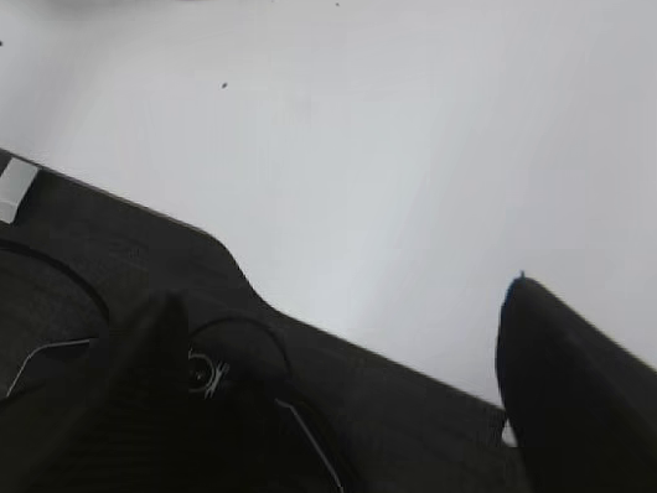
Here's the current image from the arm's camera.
the surface at (376,382) depth estimate (centimeters) = 98.3
depth at the surface at (472,74) (centimeters) = 33.0
the surface at (220,160) distance to camera (centimeters) = 33.7
the surface at (146,397) to the surface at (373,91) dist (centimeters) = 26.3
